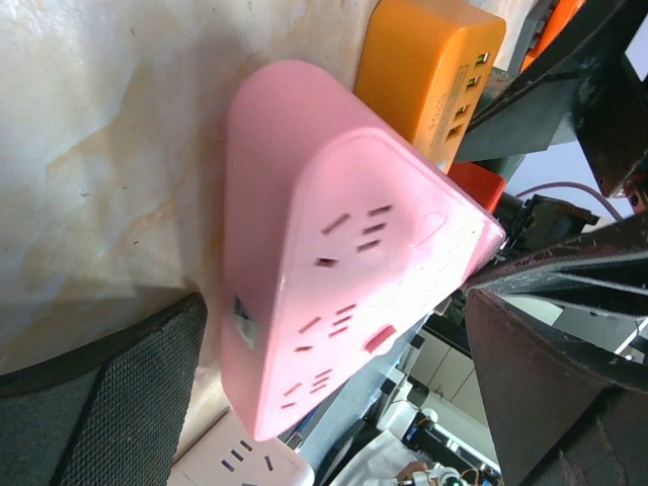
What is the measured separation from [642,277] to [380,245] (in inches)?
4.72

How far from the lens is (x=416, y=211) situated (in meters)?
0.12

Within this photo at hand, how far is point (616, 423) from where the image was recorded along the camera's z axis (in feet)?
0.22

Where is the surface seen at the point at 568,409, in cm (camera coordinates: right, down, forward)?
(4.7, 3.2, 8.2)

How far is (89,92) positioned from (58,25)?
1.3 centimetres

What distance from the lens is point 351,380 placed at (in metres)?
0.53

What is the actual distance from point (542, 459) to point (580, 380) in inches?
1.02

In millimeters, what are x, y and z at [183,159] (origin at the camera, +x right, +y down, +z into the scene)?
(-35, -21, 111)

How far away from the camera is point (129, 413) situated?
9.5 centimetres

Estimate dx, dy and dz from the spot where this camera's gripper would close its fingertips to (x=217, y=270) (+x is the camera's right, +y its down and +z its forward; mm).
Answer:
(-41, -10, 4)

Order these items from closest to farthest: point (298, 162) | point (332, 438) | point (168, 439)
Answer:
point (298, 162), point (168, 439), point (332, 438)

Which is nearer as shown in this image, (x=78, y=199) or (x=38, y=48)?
(x=38, y=48)

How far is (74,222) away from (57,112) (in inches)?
0.97

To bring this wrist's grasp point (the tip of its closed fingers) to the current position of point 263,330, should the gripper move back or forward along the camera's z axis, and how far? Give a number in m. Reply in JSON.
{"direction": "back", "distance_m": 0.022}

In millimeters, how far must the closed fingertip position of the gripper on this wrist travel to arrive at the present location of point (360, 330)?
21

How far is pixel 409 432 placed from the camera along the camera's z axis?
110.7cm

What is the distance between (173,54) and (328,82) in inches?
1.39

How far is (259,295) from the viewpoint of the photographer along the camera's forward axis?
0.398 ft

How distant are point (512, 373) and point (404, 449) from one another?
108.5cm

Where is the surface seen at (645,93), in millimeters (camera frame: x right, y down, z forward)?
(135, -63, 178)

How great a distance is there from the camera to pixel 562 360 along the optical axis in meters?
0.09

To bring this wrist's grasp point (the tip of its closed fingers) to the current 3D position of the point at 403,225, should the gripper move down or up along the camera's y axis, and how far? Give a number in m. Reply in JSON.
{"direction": "up", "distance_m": 0.024}

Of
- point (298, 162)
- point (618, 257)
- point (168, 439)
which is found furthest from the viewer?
point (618, 257)

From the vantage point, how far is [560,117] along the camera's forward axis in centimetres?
21.1

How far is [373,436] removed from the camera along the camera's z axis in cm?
106.5

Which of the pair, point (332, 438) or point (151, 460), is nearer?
point (151, 460)

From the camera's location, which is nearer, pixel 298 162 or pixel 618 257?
pixel 298 162
